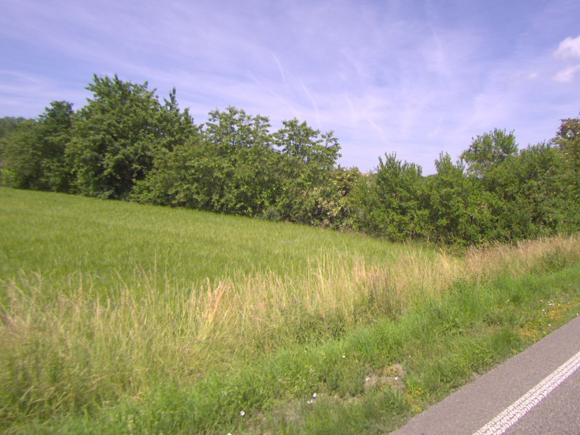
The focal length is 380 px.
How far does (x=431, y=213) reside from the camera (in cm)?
1852

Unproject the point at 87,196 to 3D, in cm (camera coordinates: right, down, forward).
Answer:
(-1430, -142, 2808)

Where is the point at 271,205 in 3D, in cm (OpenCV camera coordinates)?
(-110, -71, 2297)

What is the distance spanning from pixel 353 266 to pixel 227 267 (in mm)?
3899

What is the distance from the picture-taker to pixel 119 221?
61.6 feet

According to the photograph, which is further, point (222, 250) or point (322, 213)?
point (322, 213)

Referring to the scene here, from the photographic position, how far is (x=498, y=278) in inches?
349

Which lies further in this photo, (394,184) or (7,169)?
(7,169)

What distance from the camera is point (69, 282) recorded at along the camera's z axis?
8396 mm

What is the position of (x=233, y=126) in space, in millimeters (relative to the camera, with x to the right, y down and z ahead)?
(-3546, -5492, 24285)

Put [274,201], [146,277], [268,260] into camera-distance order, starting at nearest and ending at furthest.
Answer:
[146,277]
[268,260]
[274,201]

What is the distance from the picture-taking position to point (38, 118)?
31.8 m

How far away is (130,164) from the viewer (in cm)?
2771

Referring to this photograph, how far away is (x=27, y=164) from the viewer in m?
31.1

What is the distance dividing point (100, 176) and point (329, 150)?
54.2ft

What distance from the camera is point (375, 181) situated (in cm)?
2127

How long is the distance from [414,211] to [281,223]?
7.11m

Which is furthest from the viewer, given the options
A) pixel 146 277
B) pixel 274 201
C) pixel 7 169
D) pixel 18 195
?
pixel 7 169

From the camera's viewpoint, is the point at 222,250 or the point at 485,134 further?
the point at 485,134

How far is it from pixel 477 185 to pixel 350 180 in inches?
440

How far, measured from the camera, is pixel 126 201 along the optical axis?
1121 inches

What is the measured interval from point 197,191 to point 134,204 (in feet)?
14.9

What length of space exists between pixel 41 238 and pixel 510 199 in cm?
1890
